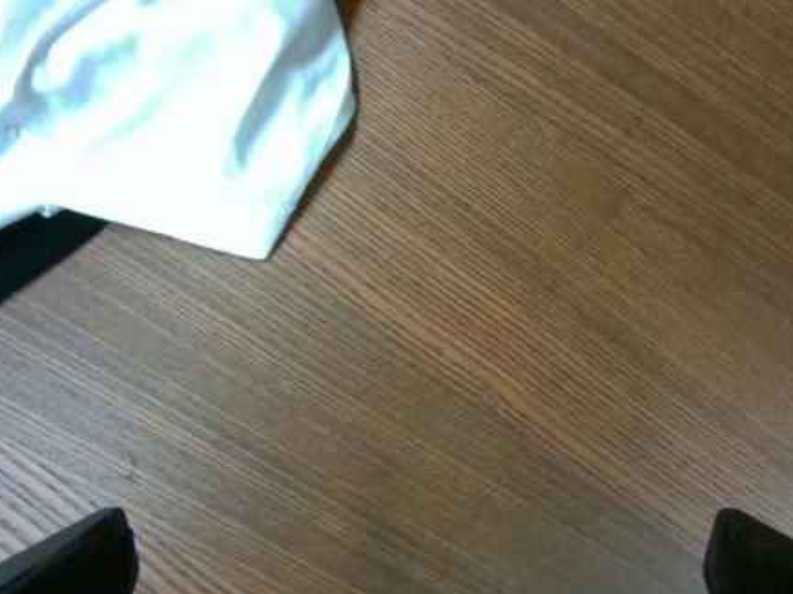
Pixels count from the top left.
the white garment at (117,110) side relative to gripper (left/right):
Left
